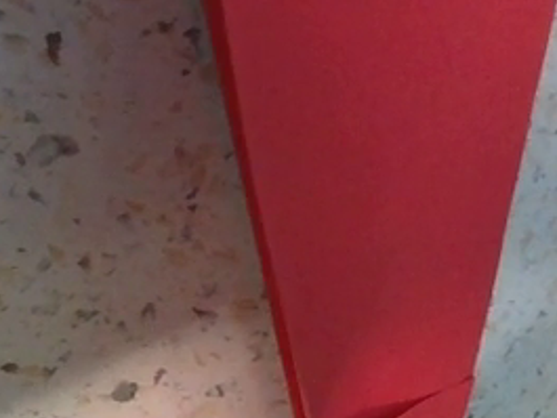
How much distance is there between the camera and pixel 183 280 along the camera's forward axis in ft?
0.377

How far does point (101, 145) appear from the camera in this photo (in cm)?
10.3

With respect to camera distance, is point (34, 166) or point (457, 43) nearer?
point (34, 166)

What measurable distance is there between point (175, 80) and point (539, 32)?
67mm

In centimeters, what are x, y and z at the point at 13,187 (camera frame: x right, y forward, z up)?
(-3.1, 9.8, 0.2)

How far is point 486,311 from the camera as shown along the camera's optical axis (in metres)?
0.151

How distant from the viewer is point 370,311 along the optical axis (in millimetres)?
132

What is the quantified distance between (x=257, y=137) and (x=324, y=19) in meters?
0.018

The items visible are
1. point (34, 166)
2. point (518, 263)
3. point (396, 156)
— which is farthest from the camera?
point (518, 263)

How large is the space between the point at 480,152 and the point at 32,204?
7.4 centimetres

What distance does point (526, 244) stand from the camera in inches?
6.08

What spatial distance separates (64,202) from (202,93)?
0.023 meters

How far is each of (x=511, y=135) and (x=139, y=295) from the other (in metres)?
0.070

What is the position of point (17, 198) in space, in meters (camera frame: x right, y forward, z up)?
(-0.031, 0.099, 0.001)

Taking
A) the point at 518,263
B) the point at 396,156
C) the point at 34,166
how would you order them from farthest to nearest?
the point at 518,263 → the point at 396,156 → the point at 34,166

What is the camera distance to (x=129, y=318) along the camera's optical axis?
112 millimetres

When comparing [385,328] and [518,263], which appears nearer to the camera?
[385,328]

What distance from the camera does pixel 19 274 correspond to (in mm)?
102

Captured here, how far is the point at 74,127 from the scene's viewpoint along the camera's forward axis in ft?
0.329

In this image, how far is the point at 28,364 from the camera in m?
0.106

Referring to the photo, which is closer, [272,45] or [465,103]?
[272,45]

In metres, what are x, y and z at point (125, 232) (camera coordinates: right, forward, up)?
(-0.020, 0.108, -0.003)
